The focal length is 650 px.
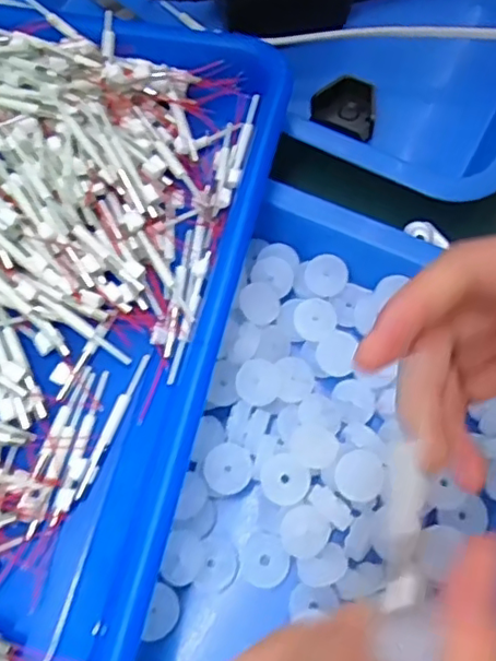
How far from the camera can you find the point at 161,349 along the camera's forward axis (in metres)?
0.297

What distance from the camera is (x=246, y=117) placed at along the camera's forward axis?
33.2 cm

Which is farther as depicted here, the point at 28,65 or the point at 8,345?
the point at 28,65

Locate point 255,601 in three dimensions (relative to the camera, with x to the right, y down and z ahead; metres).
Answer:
(0.004, 0.115, 0.298)

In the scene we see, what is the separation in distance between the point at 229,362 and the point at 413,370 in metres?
0.135

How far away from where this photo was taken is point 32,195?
0.301 meters

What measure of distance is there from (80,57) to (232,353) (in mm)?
169

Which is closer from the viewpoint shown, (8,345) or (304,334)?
(8,345)

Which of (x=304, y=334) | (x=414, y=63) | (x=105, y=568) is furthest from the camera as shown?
(x=414, y=63)

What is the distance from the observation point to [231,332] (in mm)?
310

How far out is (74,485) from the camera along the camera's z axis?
0.906ft

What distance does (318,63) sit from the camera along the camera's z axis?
381 millimetres

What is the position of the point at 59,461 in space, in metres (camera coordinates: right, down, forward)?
(-0.076, 0.052, 0.276)

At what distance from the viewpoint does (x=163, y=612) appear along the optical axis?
28.8cm

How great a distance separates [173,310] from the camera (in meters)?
0.297

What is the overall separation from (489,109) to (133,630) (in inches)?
13.46

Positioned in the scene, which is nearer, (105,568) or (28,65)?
(105,568)

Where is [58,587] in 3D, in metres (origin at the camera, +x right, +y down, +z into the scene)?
(-0.075, 0.100, 0.277)

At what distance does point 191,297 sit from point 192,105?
0.105 meters

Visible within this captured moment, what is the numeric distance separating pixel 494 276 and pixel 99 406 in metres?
0.177

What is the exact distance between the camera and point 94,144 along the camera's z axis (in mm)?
307

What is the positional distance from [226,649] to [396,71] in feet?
1.048

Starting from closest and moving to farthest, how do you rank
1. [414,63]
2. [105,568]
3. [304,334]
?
1. [105,568]
2. [304,334]
3. [414,63]
